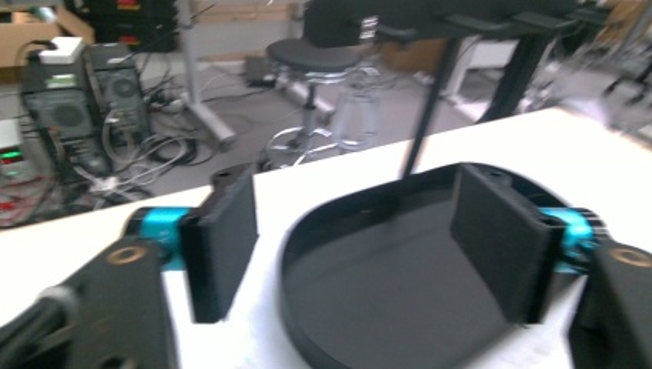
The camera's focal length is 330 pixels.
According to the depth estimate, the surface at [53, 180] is 1.14 metres from the camera.
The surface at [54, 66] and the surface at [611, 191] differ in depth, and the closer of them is the surface at [611, 191].
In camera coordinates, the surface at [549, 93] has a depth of 2.52 metres.
